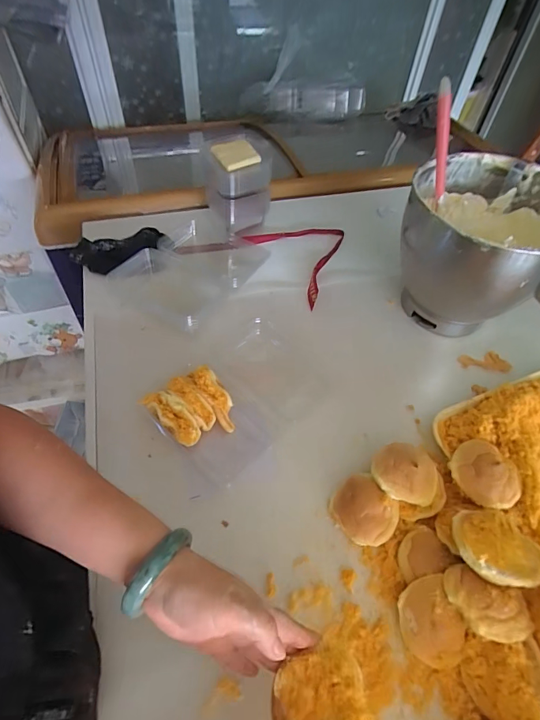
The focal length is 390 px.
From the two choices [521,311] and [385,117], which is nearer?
[521,311]

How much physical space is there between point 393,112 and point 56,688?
1.625m

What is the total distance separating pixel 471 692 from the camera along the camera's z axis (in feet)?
1.234

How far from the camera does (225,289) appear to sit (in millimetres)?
687

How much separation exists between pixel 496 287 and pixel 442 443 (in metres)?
0.223

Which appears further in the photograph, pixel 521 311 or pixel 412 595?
pixel 521 311

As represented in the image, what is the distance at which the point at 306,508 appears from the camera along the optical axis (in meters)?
0.480

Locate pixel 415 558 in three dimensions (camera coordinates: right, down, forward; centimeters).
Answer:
(16.4, 22.4, 44.1)

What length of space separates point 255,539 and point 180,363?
28.7 centimetres

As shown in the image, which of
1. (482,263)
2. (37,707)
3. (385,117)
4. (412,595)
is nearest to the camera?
(37,707)

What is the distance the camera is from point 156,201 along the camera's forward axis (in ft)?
2.818

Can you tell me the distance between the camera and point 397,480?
455 millimetres

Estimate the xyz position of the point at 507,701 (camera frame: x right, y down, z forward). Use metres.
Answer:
(0.215, 0.309, 0.354)

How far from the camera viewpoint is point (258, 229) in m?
0.825

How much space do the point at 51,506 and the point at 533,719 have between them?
17.58 inches

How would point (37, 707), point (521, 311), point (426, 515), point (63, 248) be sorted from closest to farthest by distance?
1. point (37, 707)
2. point (426, 515)
3. point (521, 311)
4. point (63, 248)

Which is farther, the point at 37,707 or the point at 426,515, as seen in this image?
the point at 426,515

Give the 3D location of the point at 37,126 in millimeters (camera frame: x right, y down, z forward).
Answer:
(-655, -658, 1101)

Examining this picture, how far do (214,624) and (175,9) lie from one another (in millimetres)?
1447

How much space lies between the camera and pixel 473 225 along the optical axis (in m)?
0.622

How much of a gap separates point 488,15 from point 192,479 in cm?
199.4

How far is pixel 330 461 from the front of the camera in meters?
0.518

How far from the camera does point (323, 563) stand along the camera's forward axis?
17.54 inches
